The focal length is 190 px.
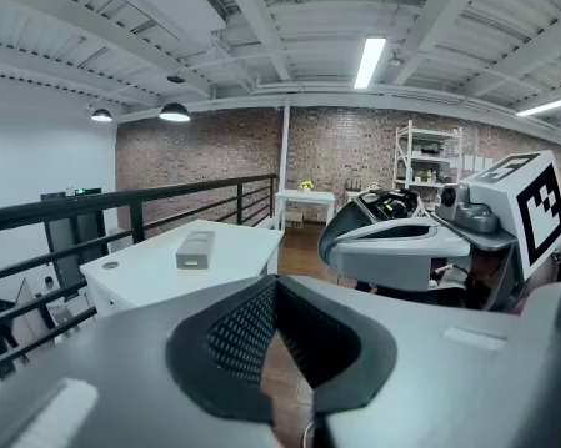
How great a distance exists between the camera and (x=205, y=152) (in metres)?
3.73

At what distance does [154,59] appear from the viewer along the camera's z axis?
173.7cm

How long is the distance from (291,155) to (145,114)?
4055 millimetres

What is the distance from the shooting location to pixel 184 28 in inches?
45.01

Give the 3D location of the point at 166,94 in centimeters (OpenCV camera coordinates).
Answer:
(-285.7, -310.4, 351.0)

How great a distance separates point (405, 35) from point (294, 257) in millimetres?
3159

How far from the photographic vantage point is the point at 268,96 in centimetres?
301.4

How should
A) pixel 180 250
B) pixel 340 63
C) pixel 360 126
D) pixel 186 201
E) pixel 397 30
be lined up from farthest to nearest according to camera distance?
pixel 186 201 > pixel 360 126 > pixel 340 63 > pixel 397 30 > pixel 180 250

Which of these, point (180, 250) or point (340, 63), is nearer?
point (180, 250)

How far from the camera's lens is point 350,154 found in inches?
122.29

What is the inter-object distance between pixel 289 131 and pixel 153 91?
11.701ft

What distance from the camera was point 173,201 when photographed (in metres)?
4.21

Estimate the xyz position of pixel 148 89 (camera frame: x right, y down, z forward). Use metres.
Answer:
(-3.139, -3.011, 3.111)

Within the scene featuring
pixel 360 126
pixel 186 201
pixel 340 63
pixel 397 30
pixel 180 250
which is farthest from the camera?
pixel 186 201

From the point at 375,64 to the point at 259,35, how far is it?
1.33 metres

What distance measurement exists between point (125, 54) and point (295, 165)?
10.616ft

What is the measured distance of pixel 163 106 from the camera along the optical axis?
369.1 cm

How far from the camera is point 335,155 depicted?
3170 millimetres

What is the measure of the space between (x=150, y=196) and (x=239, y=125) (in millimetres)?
3068

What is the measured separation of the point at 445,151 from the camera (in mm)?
2384

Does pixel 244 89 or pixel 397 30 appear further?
pixel 244 89

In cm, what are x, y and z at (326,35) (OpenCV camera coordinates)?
(61.7, -234.6, 162.2)

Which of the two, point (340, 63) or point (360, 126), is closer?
point (340, 63)
